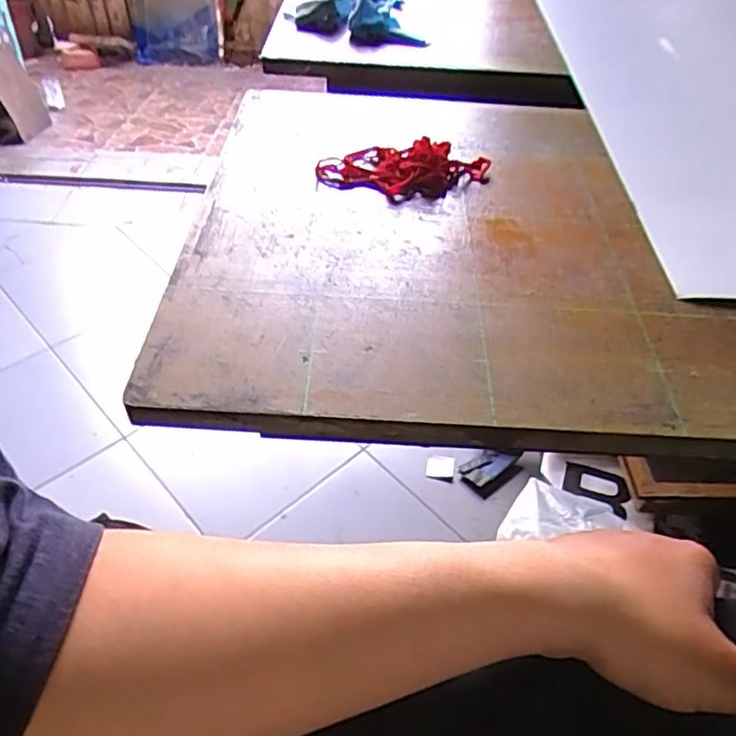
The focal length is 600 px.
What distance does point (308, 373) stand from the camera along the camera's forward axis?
1.105 ft

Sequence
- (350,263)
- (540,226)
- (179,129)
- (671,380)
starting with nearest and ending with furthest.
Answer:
(671,380) → (350,263) → (540,226) → (179,129)

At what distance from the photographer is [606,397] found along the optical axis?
33.0 cm

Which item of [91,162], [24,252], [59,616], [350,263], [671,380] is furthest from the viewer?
[91,162]

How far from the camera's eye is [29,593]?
0.178 metres

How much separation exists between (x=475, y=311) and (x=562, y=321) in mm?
54

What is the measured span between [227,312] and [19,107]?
7.989 ft

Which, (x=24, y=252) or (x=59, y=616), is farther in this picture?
(x=24, y=252)

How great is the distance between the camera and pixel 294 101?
0.578 m

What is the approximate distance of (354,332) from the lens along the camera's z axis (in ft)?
1.174

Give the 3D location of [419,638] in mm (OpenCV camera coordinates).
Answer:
(17, 87, 194)

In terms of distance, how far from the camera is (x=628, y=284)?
392mm

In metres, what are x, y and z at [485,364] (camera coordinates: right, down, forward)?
(0.067, -0.002, 0.344)

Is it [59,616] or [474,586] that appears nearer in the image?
[59,616]

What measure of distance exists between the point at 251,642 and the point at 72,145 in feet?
8.267

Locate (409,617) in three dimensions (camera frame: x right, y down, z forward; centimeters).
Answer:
(1.4, 8.1, 19.5)

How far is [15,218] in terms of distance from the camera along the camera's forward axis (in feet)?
6.376

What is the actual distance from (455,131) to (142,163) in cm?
179.8

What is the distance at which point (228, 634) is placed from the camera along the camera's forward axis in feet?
0.601

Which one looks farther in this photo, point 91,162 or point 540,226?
point 91,162

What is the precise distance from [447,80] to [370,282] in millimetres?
391

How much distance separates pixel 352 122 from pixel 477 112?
0.408 ft

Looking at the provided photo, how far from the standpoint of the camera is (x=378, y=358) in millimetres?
345
